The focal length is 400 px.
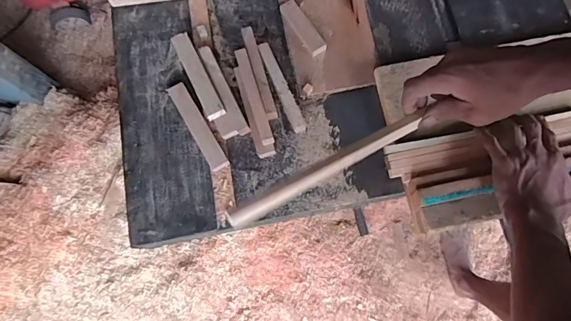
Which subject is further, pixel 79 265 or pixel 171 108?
pixel 79 265

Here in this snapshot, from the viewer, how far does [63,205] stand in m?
1.047

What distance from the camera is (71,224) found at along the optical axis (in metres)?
1.045

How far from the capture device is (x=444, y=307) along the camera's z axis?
1.122 meters

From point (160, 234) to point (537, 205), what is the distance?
0.462 metres

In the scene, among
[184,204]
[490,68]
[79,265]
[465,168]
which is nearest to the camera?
[490,68]

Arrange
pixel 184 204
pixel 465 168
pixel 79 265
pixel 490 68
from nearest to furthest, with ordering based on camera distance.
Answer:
pixel 490 68, pixel 465 168, pixel 184 204, pixel 79 265

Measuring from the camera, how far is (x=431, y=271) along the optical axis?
1.136 m

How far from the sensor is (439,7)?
620 millimetres

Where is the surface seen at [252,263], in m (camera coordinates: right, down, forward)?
(-0.081, 0.264, 1.049)

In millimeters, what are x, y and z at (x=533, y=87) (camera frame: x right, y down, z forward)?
(218, -64, 330)

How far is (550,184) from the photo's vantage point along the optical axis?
0.438 meters

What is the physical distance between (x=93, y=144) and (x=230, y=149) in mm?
672

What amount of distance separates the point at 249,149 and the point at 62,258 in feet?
2.353

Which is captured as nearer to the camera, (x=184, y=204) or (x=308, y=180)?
(x=308, y=180)

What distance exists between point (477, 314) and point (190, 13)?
1.093m

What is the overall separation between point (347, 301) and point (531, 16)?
83.8cm

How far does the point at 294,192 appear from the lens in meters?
0.355

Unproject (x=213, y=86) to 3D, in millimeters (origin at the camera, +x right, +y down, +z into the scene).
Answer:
(-99, -104, 567)

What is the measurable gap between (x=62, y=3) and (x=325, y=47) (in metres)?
1.139

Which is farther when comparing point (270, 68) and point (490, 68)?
point (270, 68)

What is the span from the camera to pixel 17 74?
3.526 ft

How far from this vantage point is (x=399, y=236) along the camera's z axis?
1.135m
